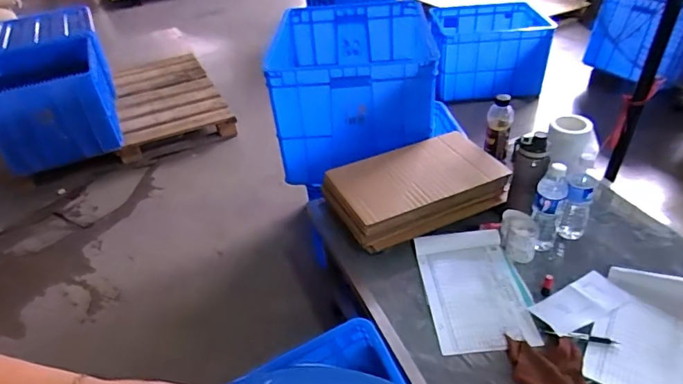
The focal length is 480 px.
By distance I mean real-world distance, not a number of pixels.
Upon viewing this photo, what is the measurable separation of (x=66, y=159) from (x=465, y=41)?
1.804 m

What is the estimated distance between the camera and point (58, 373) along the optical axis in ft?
1.173

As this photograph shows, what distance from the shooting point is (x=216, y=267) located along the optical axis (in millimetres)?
1740

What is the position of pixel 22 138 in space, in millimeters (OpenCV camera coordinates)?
(-1259, -209, 1891)

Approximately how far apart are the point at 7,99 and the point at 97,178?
44.1 cm

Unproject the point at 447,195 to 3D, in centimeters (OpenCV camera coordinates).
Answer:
(24.8, 0.9, 112.2)

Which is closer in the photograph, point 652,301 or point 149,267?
point 652,301

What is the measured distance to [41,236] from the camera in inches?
72.06

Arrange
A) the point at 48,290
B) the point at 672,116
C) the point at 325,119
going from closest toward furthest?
the point at 325,119
the point at 48,290
the point at 672,116

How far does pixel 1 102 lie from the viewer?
73.25 inches

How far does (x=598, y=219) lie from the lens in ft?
3.698

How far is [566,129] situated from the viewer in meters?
1.140

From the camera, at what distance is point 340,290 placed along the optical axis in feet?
5.075

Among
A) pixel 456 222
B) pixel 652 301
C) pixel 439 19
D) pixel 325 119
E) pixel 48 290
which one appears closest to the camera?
pixel 652 301

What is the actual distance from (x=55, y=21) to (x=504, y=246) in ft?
7.902

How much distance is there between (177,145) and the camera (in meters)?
2.258

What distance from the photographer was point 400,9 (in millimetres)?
1557

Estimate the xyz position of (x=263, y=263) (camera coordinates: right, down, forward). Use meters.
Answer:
(-0.277, 0.253, 1.704)

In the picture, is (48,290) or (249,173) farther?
(249,173)

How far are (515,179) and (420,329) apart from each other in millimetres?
410

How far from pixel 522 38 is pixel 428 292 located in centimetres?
150.5

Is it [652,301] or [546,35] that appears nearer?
[652,301]

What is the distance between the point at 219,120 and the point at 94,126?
1.742 ft
